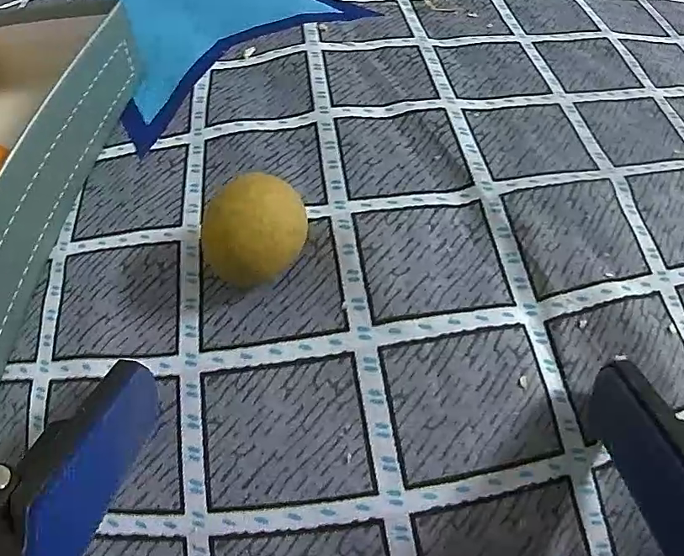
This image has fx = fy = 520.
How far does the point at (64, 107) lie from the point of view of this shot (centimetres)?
13.4 cm.
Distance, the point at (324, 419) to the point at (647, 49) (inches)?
Straight line: 7.9 in.
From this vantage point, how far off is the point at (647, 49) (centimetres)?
Estimated at 18.0 cm.
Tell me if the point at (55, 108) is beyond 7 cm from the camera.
yes
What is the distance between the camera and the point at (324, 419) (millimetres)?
It's 113 mm away.
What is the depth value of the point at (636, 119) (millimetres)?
Roughly 158 mm.
